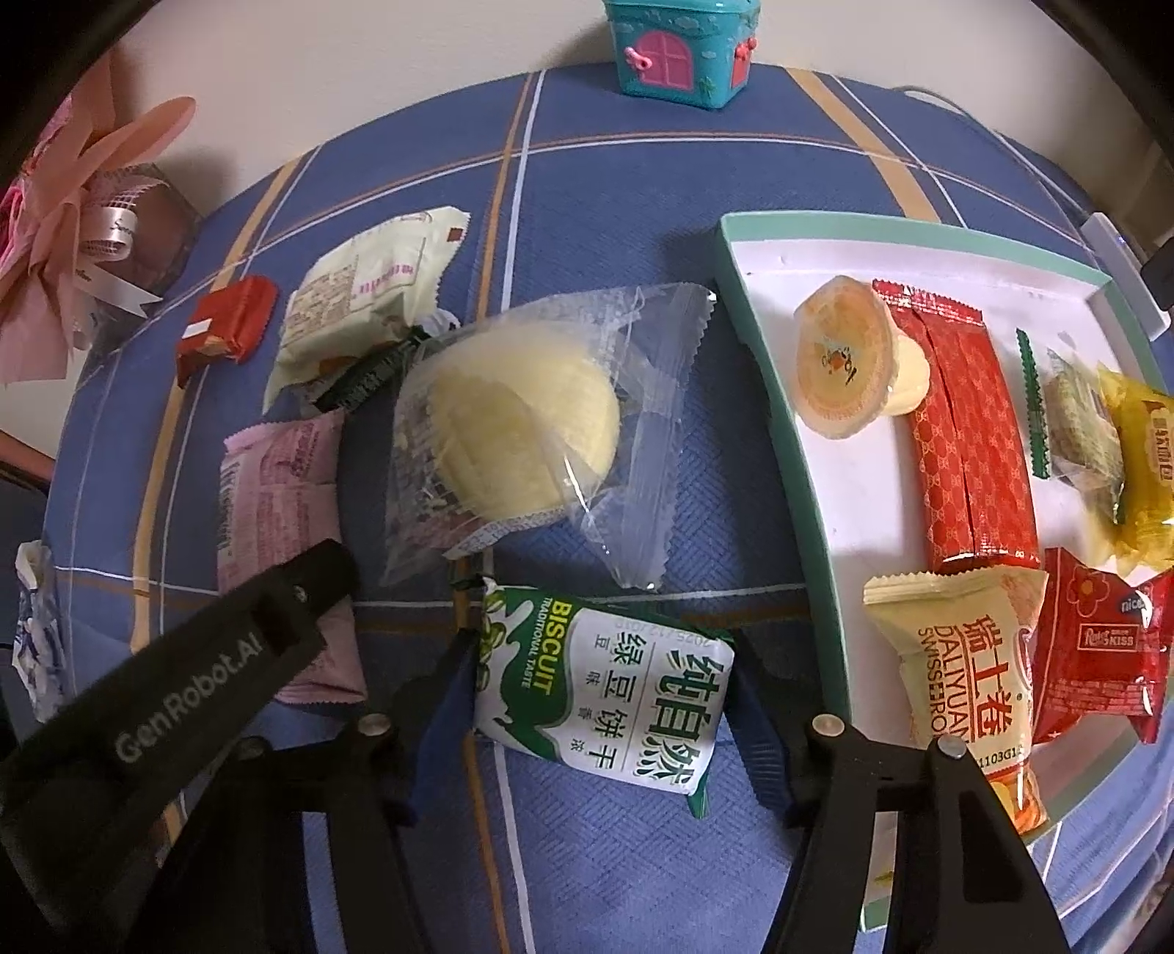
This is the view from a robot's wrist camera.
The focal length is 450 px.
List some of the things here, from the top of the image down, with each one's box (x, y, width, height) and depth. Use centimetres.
1. cream snack packet: [263, 206, 207, 204], 11.5 cm
2. round bread in plastic: [794, 276, 106, 163], 10.7 cm
3. round bread in plastic: [427, 322, 193, 200], 10.6 cm
4. pink snack packet: [217, 409, 150, 295], 11.6 cm

